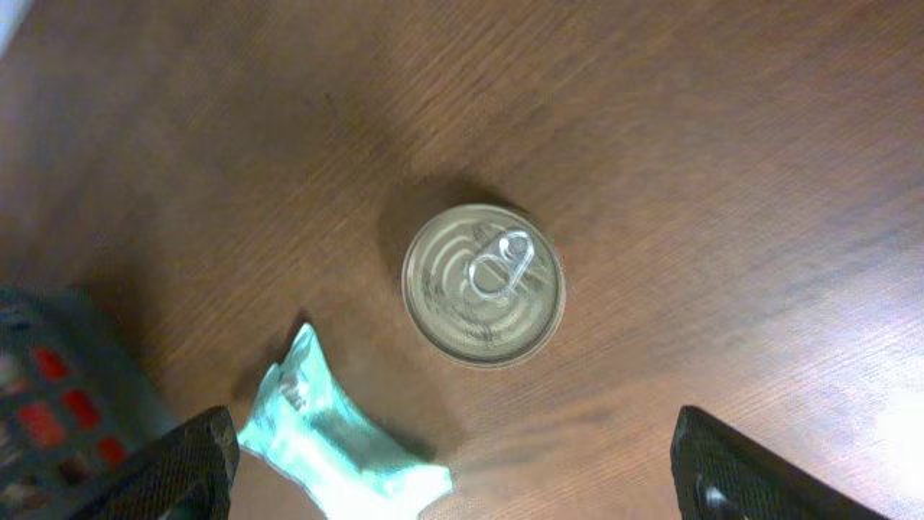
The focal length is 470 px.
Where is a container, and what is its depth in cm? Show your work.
Pixel: (482, 276)
Opposite edges: (424, 226), (541, 344)
Size in the image = sqrt((541 - 424)**2 + (344 - 226)**2) = 166 px
Real size ~ 7.6 cm
Distance = focal length * real size / size in the image = 470 * 7.6 / 166 = 21.5 cm
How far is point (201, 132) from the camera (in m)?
0.28
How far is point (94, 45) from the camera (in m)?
0.29
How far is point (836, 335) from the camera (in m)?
0.21
